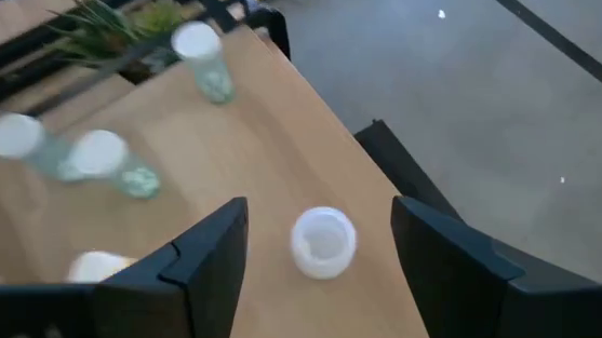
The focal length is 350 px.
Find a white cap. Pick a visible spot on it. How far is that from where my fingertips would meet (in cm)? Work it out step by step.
Where the fingertips would meet: pixel (326, 211), depth ≈ 10.9 cm
White cap: pixel (15, 133), depth ≈ 19.6 cm
Ahead = object depth - fingertip depth = 19.6 - 10.9 = 8.7 cm
Right of the fingertips ≈ -16.7 cm
Down from the fingertips ≈ -2.9 cm
Total distance = √(ahead² + right² + down²) = √(8.7² + (-16.7)² + (-2.9)²) = 19.1 cm
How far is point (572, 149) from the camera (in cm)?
126.1
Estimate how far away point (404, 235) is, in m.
0.096
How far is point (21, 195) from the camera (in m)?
0.401
